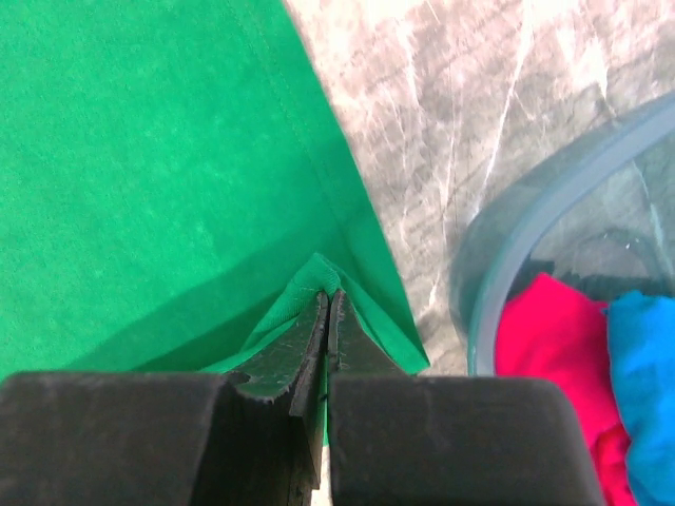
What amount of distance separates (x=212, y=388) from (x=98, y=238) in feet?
0.576

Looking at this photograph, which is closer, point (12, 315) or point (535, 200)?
point (535, 200)

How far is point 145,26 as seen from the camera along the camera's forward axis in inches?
6.45

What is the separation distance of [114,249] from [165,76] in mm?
77

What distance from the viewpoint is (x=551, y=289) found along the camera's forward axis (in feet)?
0.677

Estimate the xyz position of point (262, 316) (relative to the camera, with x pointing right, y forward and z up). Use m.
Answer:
(-0.042, 0.208, -0.033)

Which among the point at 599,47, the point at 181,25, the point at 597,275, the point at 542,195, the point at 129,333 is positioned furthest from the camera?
the point at 597,275

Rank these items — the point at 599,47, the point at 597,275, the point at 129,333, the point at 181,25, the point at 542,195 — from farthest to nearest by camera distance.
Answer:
the point at 597,275 → the point at 599,47 → the point at 129,333 → the point at 181,25 → the point at 542,195

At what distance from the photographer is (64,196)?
0.172 m

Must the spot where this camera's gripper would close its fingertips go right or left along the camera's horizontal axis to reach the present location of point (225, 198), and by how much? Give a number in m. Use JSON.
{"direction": "left", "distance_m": 0.050}

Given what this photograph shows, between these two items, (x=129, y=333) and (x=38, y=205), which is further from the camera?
(x=129, y=333)

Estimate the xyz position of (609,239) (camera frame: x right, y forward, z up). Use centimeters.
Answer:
(16.4, 25.7, 0.7)

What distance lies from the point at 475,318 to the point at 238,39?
148 millimetres

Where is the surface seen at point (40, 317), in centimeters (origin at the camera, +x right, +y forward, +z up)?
(-13.5, 18.1, -3.0)

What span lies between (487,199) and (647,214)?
115 mm

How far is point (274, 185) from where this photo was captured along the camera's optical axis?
0.193m

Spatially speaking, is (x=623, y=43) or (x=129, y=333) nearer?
(x=129, y=333)

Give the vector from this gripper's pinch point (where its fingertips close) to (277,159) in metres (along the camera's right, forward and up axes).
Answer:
(-0.026, 0.041, 0.060)

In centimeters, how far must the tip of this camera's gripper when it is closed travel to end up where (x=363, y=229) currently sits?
6.9

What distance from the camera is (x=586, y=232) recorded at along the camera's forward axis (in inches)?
9.86

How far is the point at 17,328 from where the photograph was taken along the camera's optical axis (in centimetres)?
18.0

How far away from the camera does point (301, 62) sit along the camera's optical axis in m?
0.182

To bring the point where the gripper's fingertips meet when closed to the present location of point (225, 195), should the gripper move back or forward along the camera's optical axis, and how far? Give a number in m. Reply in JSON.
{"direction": "forward", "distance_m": 0.039}

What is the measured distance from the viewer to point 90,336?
0.189 m

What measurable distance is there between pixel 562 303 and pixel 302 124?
152 mm

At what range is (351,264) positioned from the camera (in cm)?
21.3

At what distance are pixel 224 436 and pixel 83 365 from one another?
7.66 inches
